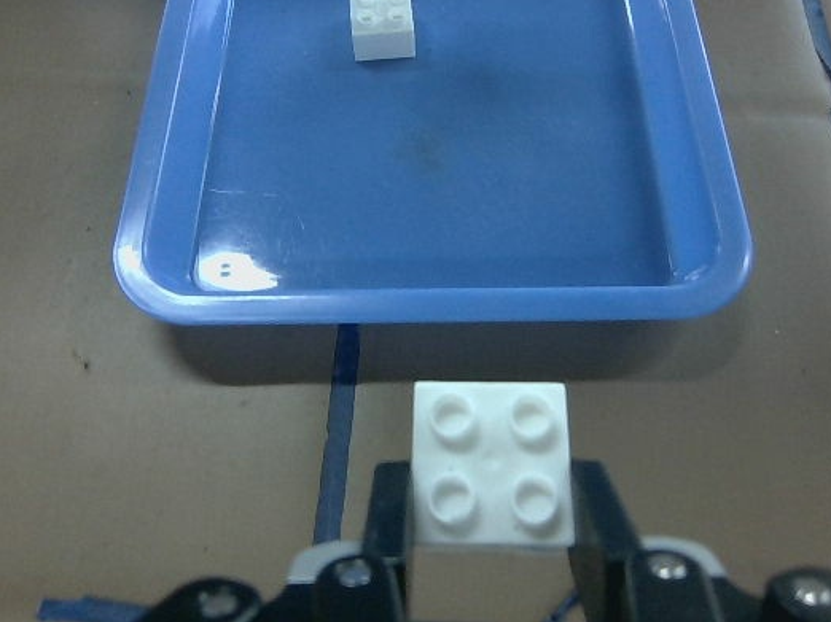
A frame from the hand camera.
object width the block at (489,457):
3.1 centimetres
